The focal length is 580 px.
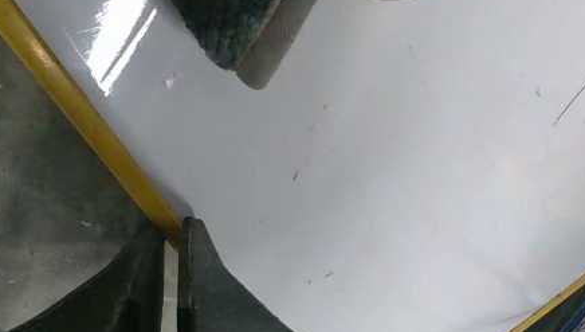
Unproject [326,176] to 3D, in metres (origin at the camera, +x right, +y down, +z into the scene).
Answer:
(0.009, 0.003, 0.169)

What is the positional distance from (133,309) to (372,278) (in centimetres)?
13.2

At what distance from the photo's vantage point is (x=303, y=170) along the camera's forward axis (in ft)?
0.532

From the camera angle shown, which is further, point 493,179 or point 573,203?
point 573,203

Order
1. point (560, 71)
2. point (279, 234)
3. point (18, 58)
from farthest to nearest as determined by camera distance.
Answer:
point (560, 71)
point (279, 234)
point (18, 58)

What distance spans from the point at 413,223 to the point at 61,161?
0.124 metres

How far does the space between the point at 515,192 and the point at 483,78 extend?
0.062m

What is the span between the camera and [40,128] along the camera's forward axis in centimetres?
11.6

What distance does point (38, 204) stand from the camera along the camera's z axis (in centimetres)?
12.5

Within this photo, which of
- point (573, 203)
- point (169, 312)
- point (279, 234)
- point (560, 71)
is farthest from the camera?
point (573, 203)

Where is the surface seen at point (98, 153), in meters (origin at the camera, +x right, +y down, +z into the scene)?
(-0.044, -0.003, 0.126)

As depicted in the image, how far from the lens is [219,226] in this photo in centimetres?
15.6

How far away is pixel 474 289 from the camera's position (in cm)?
25.1

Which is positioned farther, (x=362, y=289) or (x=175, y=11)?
(x=362, y=289)

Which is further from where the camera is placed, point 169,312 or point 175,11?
point 175,11

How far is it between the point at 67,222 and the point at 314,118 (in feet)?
0.223

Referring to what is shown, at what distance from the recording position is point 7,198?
0.120 m

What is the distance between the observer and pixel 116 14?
0.367 ft

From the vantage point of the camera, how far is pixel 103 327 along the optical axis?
76mm

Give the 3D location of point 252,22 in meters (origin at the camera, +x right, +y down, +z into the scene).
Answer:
(-0.007, -0.025, 0.100)

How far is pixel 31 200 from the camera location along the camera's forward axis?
12.3 cm

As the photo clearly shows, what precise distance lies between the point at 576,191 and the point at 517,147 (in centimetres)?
5.6
